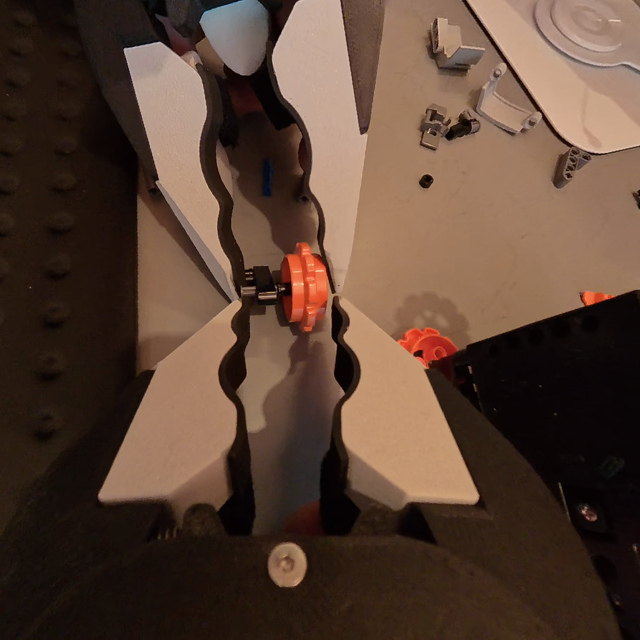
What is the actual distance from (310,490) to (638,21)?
18.37 inches

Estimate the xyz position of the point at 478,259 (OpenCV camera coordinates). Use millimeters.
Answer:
(91, -34, 208)

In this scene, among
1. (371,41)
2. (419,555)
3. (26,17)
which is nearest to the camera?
(419,555)

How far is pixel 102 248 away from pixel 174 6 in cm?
9.2

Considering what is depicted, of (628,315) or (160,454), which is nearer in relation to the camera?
(160,454)

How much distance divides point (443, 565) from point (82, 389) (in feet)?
0.432

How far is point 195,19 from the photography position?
0.114 metres

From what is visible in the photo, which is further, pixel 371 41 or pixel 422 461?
pixel 371 41

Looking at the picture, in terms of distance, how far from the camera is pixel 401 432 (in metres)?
0.076

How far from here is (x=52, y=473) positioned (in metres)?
0.060

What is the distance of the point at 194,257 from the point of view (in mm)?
171

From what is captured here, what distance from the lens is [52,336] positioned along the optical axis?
0.124 meters

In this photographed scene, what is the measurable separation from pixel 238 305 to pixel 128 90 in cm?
8.4

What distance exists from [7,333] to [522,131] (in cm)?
32.4

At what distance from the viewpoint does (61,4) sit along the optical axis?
0.183 metres

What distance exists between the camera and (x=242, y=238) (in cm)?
18.0

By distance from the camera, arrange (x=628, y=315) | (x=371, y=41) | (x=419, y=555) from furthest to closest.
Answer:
(x=371, y=41) → (x=628, y=315) → (x=419, y=555)

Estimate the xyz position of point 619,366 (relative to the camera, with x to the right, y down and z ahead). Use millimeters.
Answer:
(76, 13, 93)

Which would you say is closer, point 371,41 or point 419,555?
point 419,555

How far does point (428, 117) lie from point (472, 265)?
105mm

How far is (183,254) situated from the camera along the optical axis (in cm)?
17.0

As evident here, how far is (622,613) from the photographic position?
0.296 feet

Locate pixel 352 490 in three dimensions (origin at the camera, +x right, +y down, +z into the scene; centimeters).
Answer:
(0.7, 3.8, 7.3)
